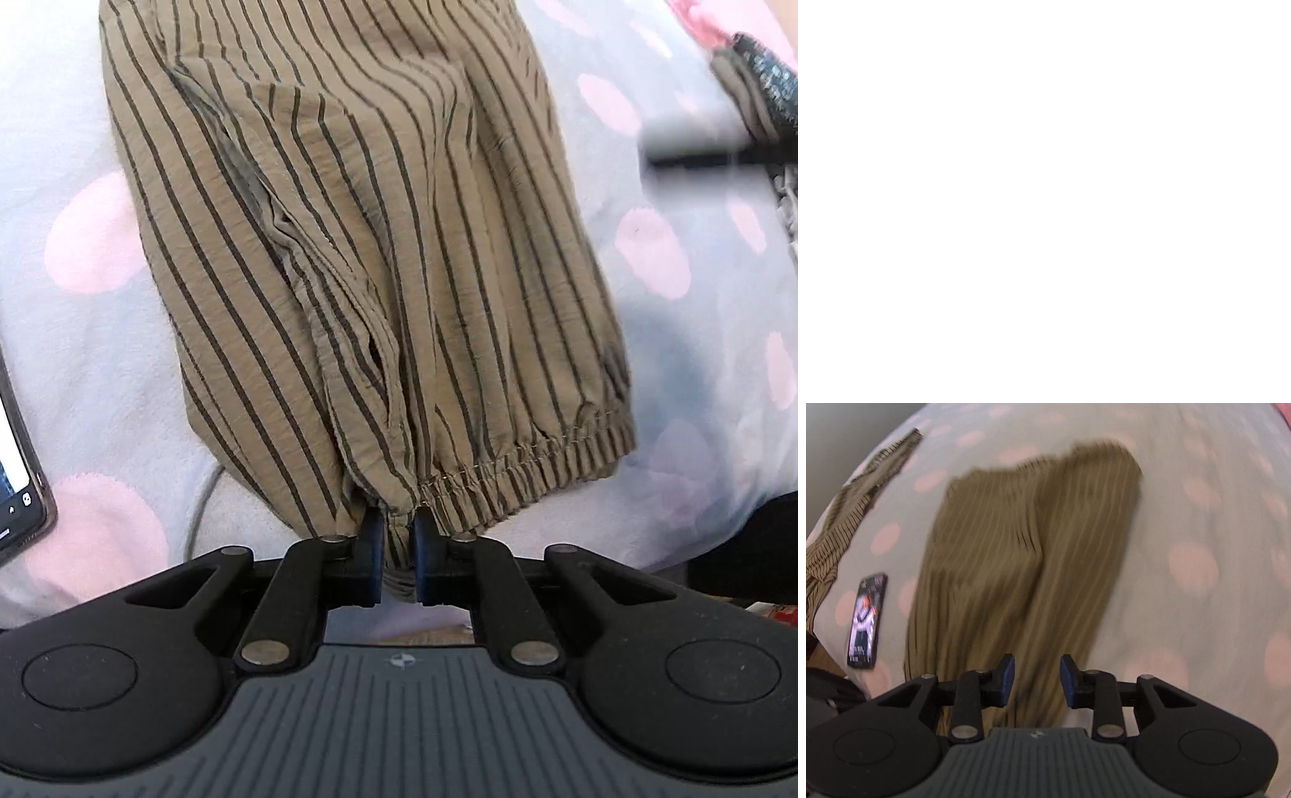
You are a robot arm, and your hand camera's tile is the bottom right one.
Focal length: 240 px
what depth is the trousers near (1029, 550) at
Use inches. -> Close to 10 inches.
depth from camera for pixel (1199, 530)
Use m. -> 0.28 meters or so.
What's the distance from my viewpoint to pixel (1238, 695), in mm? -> Somewhere near 193 millimeters.
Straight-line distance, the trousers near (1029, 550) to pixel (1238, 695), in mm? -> About 282 millimeters, straight-line.
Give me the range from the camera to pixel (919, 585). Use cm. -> Its depth is about 28 centimeters.
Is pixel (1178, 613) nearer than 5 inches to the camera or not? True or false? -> False.
